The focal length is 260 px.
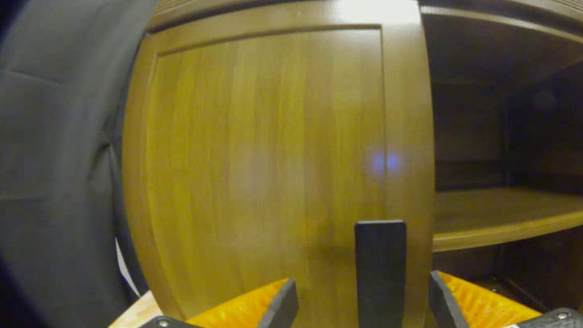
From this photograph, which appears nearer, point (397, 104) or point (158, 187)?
point (397, 104)

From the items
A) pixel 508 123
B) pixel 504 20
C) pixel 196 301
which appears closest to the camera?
pixel 504 20

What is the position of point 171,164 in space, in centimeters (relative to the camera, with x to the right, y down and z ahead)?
(-11.5, 0.2, 22.6)

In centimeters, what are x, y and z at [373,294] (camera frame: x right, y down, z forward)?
(5.1, 10.5, 15.4)

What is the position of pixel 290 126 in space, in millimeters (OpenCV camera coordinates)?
(-1, -32, 196)

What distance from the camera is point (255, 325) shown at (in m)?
0.103

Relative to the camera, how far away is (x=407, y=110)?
17.2 centimetres

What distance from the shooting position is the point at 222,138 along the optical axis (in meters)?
0.212

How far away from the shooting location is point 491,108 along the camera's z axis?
0.433 metres

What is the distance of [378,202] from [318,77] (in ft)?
0.383

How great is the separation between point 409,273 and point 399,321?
0.046m

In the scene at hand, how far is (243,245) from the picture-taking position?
0.211 m

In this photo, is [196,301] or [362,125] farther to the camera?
[196,301]

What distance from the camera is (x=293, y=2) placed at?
193 mm

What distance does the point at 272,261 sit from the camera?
0.205 m

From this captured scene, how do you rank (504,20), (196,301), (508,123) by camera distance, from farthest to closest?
(508,123) > (196,301) > (504,20)

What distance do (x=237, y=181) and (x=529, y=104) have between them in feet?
1.743

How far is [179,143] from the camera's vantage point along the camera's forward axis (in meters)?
0.222

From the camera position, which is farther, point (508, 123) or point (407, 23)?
point (508, 123)

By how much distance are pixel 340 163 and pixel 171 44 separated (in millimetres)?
222

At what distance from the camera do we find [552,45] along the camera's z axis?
151mm

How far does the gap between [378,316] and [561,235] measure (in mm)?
377

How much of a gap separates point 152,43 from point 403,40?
262 mm
